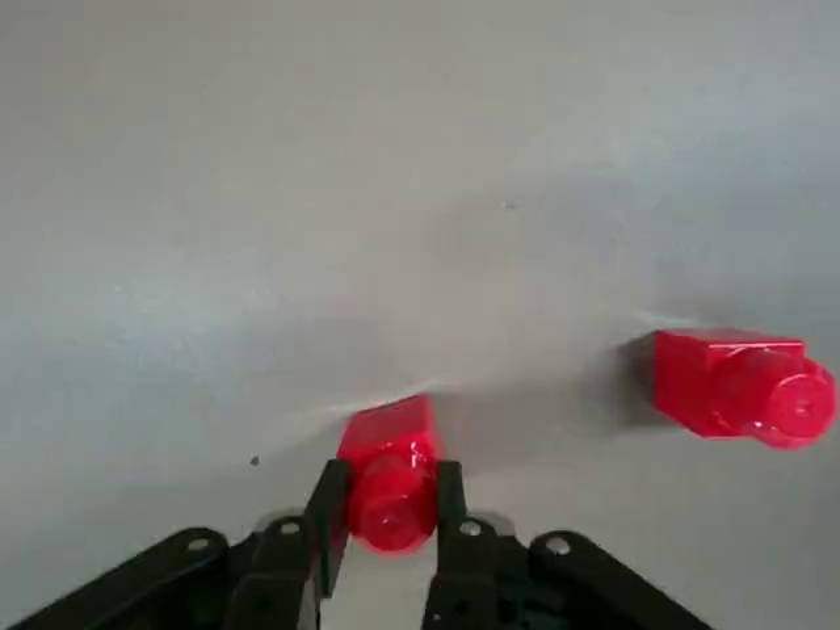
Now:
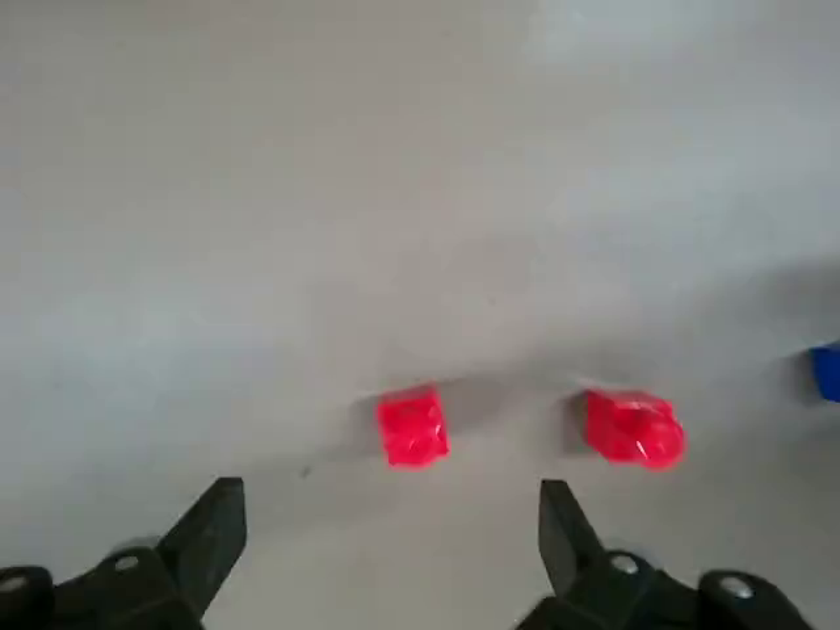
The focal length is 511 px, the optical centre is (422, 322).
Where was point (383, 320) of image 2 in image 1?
[337, 243]
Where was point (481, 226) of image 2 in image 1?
[474, 86]
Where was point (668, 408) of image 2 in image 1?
[803, 352]
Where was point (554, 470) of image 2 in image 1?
[609, 454]
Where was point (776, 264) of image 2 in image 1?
out of view
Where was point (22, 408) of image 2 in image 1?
out of view
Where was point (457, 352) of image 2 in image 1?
[450, 284]
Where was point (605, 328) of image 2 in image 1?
[680, 233]
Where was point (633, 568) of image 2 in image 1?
on the gripper
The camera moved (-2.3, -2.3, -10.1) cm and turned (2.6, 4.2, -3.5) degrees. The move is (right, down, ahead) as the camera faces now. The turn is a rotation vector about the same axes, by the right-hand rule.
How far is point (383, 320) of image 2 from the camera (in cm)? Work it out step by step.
Match in image 1: (337, 243)
Lens distortion: small
Corrected for the turn = (337, 243) rotated by (-2.6, -4.2, 3.5) degrees = (303, 259)
Disparity in x = 303 - 383 = -80 px
Pixels from centre = 303 - 422 = -119 px
Depth = (focal length * move right - pixels from centre * move ahead) / disparity = (511 * (-2.3) - (-119) * (-10.1)) / (-80) = (-1175.3 - 1201.9) / (-80) = -2377.2 / (-80) = 29.7 cm
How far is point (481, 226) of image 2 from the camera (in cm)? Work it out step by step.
Match in image 1: (474, 86)
Lens distortion: small
Corrected for the turn = (474, 86) rotated by (-2.6, -4.2, 3.5) degrees = (449, 117)
Disparity in y = 117 - 226 = -109 px
Pixels from centre = 117 - 322 = -205 px
Depth = (focal length * move down - pixels from centre * move ahead) / disparity = (511 * (-2.3) - (-205) * (-10.1)) / (-109) = (-1175.3 - 2070.5) / (-109) = -3245.8 / (-109) = 29.8 cm
